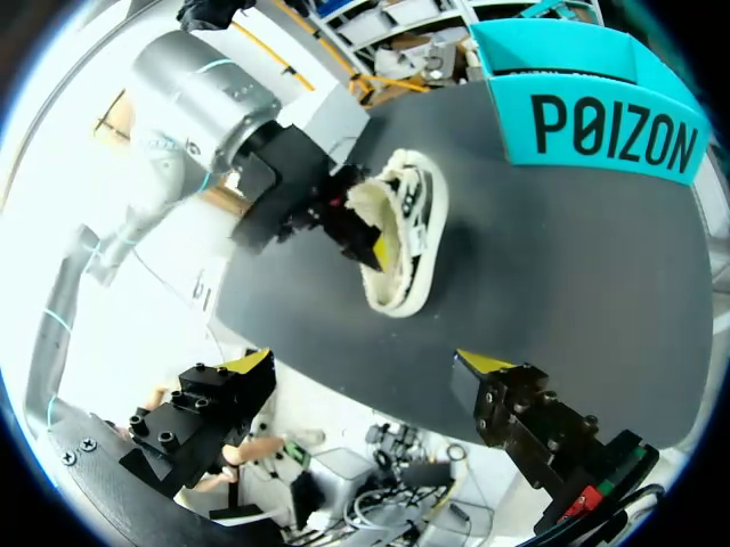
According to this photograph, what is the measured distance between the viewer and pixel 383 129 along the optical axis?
1.644 ft

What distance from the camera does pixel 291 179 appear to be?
174 millimetres

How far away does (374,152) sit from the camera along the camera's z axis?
48.5 centimetres

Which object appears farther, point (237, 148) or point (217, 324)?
point (217, 324)

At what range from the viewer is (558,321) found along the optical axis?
204 millimetres

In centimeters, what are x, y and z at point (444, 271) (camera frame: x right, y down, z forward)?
(10.4, 0.2, 31.0)

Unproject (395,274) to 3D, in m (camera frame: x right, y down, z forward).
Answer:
(0.039, 0.005, 0.319)

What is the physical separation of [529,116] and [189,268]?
1.72 m

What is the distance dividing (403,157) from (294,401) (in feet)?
4.95

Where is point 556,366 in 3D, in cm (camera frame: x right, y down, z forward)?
(21.0, 10.6, 18.9)

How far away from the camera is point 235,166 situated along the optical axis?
18.3cm

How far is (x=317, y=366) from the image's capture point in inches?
14.79

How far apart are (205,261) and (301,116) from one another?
128.8 cm

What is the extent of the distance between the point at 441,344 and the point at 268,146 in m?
0.28

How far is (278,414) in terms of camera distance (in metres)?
1.37

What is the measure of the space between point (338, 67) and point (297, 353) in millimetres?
2385

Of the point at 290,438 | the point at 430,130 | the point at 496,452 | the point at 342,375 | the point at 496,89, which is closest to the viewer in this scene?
the point at 496,89

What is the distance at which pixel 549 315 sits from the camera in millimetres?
213

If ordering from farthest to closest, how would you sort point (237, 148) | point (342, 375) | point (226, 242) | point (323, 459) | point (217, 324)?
point (226, 242) > point (217, 324) > point (323, 459) > point (342, 375) > point (237, 148)

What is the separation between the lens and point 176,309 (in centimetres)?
121.3

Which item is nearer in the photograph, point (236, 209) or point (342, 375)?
point (342, 375)

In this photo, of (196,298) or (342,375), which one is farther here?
(196,298)

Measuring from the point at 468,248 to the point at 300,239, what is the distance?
359 millimetres
